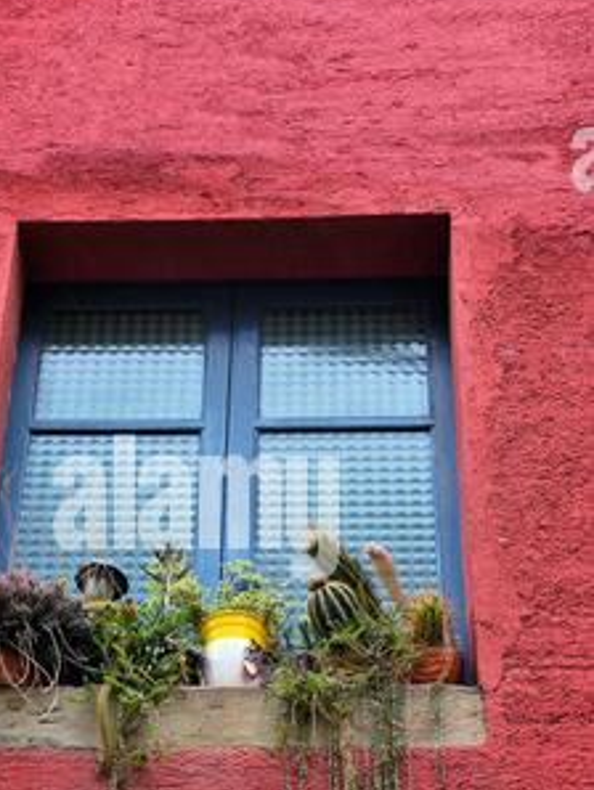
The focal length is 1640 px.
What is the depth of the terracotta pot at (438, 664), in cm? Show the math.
Edge pixels: (411, 666), (460, 666)
True size: about 12.8 cm
Size in the image = 460 - 411 = 49 px
Depth = focal length * true size / size in the image = 1640 * 12.8 / 49 = 428.4 cm
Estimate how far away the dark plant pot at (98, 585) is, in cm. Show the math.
Edge pixels: (75, 584), (129, 584)
True size: about 15.2 cm
Size in the image = 129 - 75 = 54 px
Depth = focal length * true size / size in the image = 1640 * 15.2 / 54 = 461.6 cm
